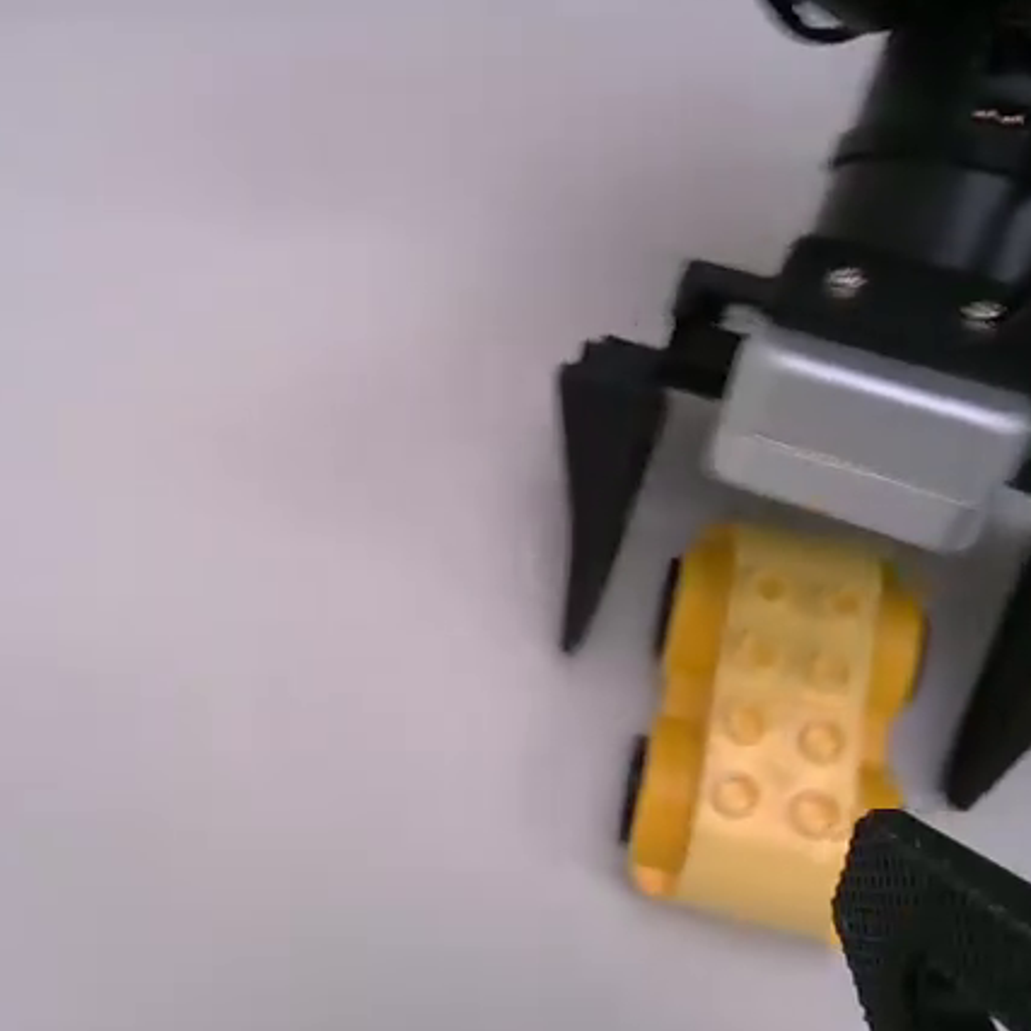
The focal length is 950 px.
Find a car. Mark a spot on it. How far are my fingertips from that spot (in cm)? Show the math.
Where the fingertips would meet: at (392, 870), depth: about 9.5 cm
Car: at (778, 723), depth: about 20.7 cm
Ahead = object depth - fingertip depth = 20.7 - 9.5 = 11.2 cm
Right of the fingertips: about 8.6 cm
Down from the fingertips: about 0.9 cm
Total distance = sqrt(ahead^2 + right^2 + down^2) = sqrt(11.2^2 + 8.6^2 + 0.9^2) = 14.1 cm
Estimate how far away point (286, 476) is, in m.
0.30
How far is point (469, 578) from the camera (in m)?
0.27
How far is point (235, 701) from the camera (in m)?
0.27
